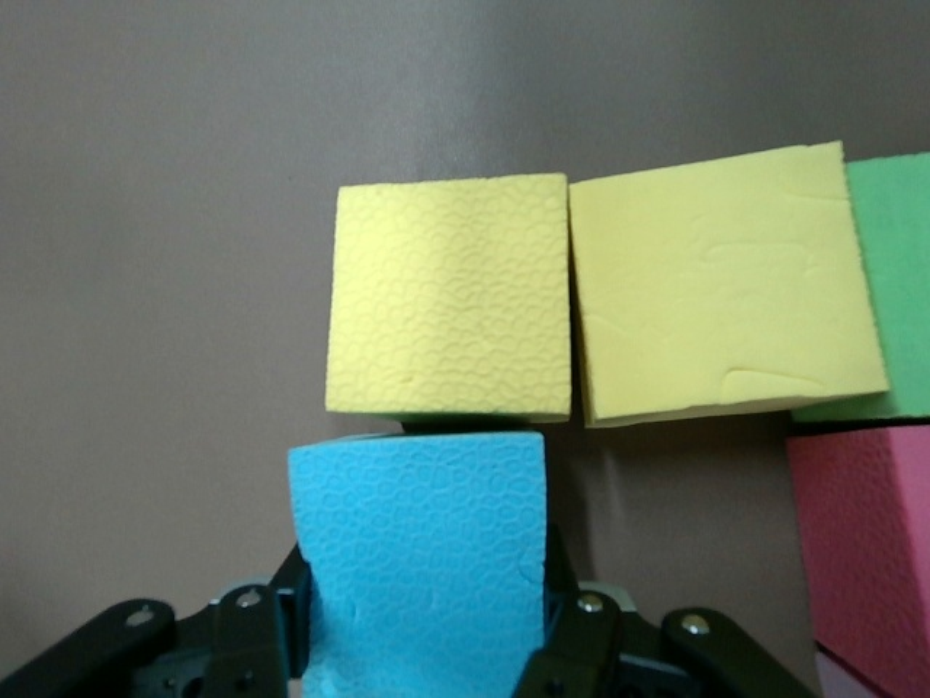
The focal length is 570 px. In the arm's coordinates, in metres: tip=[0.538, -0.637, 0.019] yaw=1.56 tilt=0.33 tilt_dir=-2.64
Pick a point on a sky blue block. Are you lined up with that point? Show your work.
Sky blue block: pixel (422, 530)
Spot straight below the gripper: (433, 568)
Gap right in the image: about 0.007 m
Gap up in the image: about 0.014 m
Image right, in the arm's axes = (cos(yaw), sin(yaw)) = (cos(1.56), sin(1.56)) = (0.011, 1.000)
Image up, in the arm's axes = (-sin(yaw), cos(yaw)) = (-1.000, 0.011)
Move = gap right * image right + gap up * image up = 0.007 * (0.011, 1.000) + 0.014 * (-1.000, 0.011) = (-0.014, 0.007) m
Target = tip + move = (0.538, -0.637) + (-0.014, 0.007) = (0.524, -0.630) m
Distance to move = sqrt((-0.014)^2 + 0.007^2) = 0.016 m
Lined up (within 0.02 m)? 0.016 < 0.02, so yes
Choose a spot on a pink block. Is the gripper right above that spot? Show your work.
Pink block: pixel (860, 480)
Spot straight below the gripper: (433, 568)
Gap right in the image: about 0.108 m
Gap up in the image: about 0.023 m
Image right, in the arm's axes = (cos(yaw), sin(yaw)) = (cos(1.56), sin(1.56)) = (0.011, 1.000)
Image up, in the arm's axes = (-sin(yaw), cos(yaw)) = (-1.000, 0.011)
Move = gap right * image right + gap up * image up = 0.108 * (0.011, 1.000) + 0.023 * (-1.000, 0.011) = (-0.022, 0.108) m
Target = tip + move = (0.538, -0.637) + (-0.022, 0.108) = (0.516, -0.529) m
Distance to move = sqrt((-0.022)^2 + 0.108^2) = 0.110 m
Lined up (within 0.02 m)? 0.110 >= 0.02, so no
